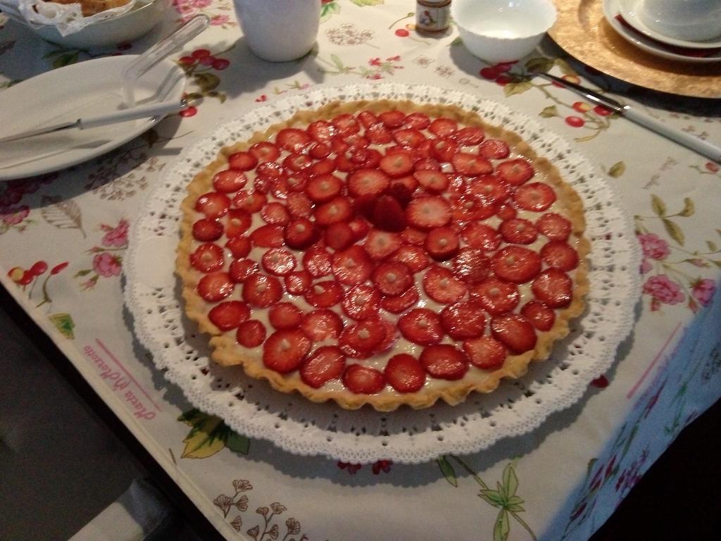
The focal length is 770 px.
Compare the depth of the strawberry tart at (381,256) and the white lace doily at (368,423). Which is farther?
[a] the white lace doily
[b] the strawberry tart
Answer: [b]
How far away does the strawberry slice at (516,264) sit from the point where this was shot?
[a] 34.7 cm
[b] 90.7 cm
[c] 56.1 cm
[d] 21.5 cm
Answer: [c]
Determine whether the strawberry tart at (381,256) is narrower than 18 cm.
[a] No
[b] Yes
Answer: [a]
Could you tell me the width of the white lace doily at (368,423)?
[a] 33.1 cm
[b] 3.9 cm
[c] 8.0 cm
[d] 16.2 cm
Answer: [a]
